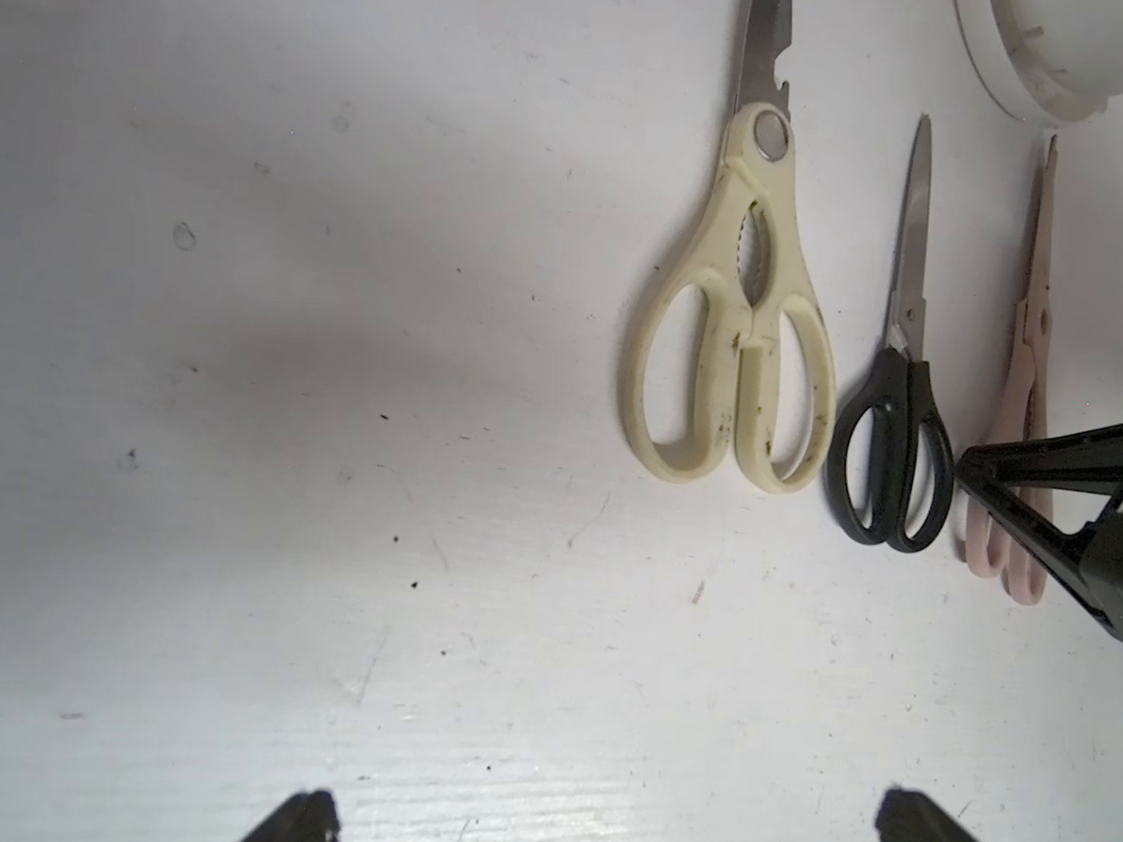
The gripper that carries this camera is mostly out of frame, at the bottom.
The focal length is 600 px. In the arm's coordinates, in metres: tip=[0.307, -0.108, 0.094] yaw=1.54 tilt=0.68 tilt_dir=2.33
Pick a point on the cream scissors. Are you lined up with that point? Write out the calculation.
Cream scissors: pixel (735, 401)
Spot straight below the gripper: (464, 669)
Error right in the picture ≈ 0.084 m
Error up in the picture ≈ 0.073 m
Picture right, in the arm's axes = (cos(yaw), sin(yaw)) = (cos(1.54), sin(1.54)) = (0.031, 1.000)
Picture up, in the arm's axes = (-sin(yaw), cos(yaw)) = (-1.000, 0.031)
Move = error right × picture right + error up × picture up = 0.084 × (0.031, 1.000) + 0.073 × (-1.000, 0.031) = (-0.070, 0.086) m
Target = tip + move = (0.307, -0.108) + (-0.070, 0.086) = (0.237, -0.022) m
Distance to move = √((-0.070)² + 0.086²) = 0.111 m
Lined up (within 0.02 m)? 0.111 ≥ 0.02, so no
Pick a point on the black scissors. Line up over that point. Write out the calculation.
Black scissors: pixel (896, 393)
Spot straight below the gripper: (464, 669)
Error right in the picture ≈ 0.167 m
Error up in the picture ≈ 0.080 m
Picture right, in the arm's axes = (cos(yaw), sin(yaw)) = (cos(1.54), sin(1.54)) = (0.031, 1.000)
Picture up, in the arm's axes = (-sin(yaw), cos(yaw)) = (-1.000, 0.031)
Move = error right × picture right + error up × picture up = 0.167 × (0.031, 1.000) + 0.080 × (-1.000, 0.031) = (-0.075, 0.169) m
Target = tip + move = (0.307, -0.108) + (-0.075, 0.169) = (0.232, 0.061) m
Distance to move = √((-0.075)² + 0.169²) = 0.185 m
Lined up already (within 0.02 m)? 0.185 ≥ 0.02, so no
